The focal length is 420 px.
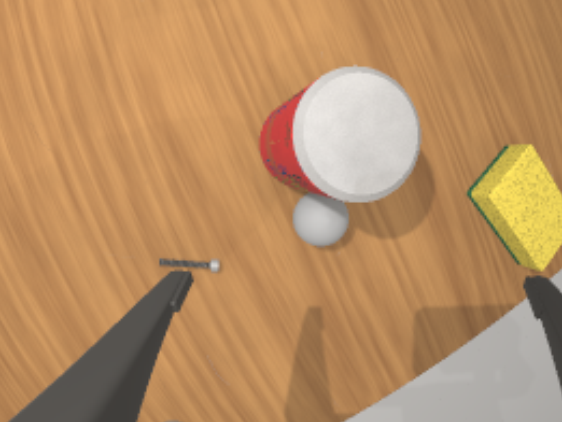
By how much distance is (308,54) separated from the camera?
30.2 centimetres

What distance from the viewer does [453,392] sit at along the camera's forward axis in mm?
1418

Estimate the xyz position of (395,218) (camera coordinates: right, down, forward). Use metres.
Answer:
(0.092, 0.007, 0.330)

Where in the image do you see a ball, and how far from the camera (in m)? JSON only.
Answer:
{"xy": [319, 220], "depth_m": 0.277}

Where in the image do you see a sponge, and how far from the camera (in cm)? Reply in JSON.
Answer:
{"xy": [522, 205], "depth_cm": 31.3}

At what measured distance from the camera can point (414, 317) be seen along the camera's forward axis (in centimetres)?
34.4

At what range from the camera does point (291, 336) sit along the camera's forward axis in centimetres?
32.4

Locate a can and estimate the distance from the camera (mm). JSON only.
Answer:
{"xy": [343, 136], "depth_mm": 188}

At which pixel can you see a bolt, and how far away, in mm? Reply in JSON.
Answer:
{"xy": [188, 263], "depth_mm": 296}

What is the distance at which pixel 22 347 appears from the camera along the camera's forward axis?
0.932 feet

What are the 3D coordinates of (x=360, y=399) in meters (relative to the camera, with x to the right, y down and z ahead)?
(0.065, 0.168, 0.343)

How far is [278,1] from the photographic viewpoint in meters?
0.292

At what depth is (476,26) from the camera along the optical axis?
0.325 m

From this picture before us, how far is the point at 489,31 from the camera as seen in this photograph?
328mm
